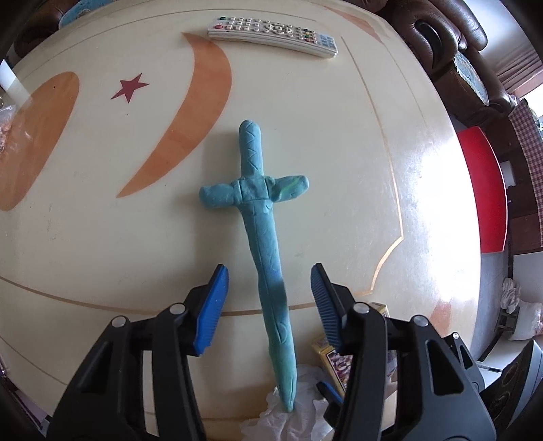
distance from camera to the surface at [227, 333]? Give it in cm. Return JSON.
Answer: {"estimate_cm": 12.1}
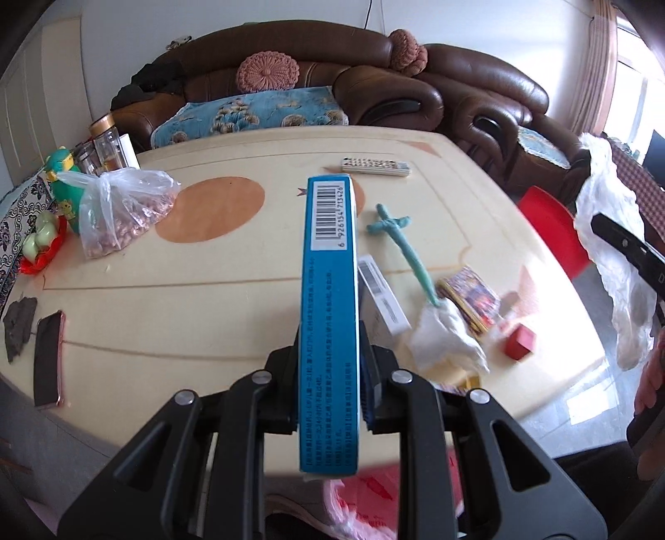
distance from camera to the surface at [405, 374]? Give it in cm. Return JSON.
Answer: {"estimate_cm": 7.9}
